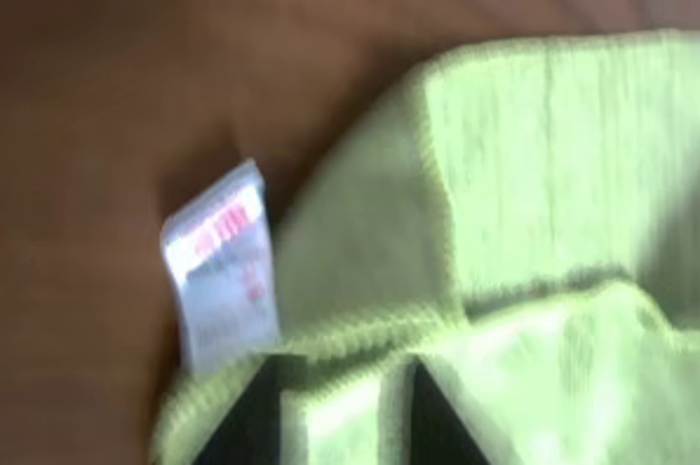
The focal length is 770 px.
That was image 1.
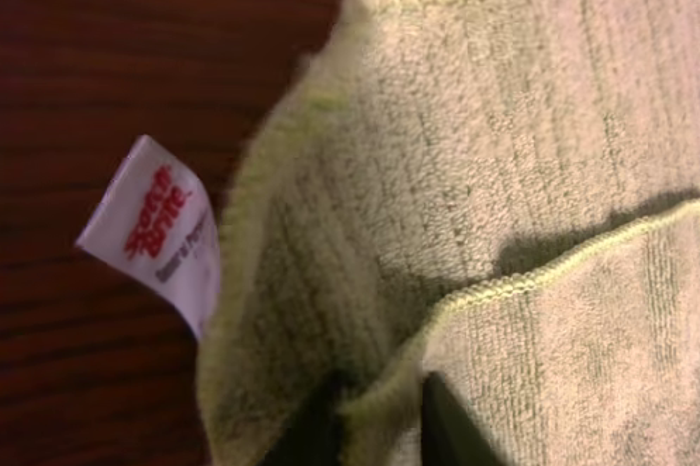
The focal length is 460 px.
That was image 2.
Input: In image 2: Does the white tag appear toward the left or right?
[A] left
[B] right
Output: [A] left
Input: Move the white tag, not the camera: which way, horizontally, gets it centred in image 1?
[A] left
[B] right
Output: [B] right
